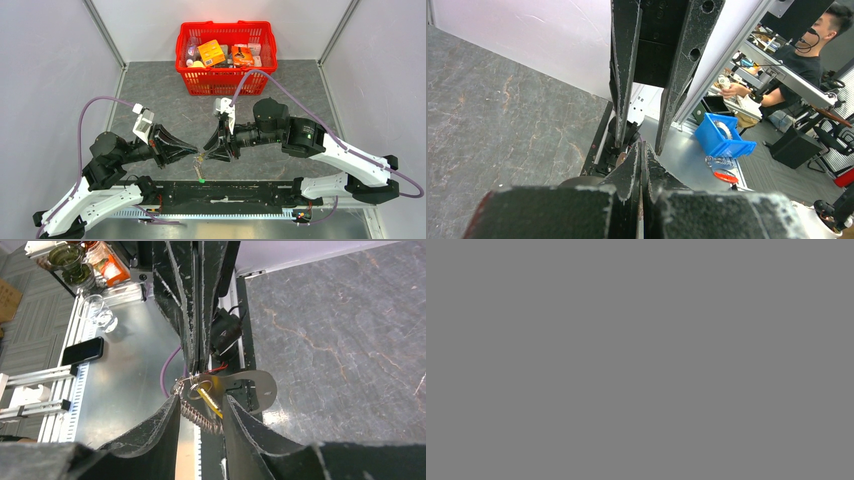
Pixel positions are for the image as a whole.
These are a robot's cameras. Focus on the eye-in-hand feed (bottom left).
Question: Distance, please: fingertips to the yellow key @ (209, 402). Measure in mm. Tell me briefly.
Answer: Around 7 mm, I'd say.

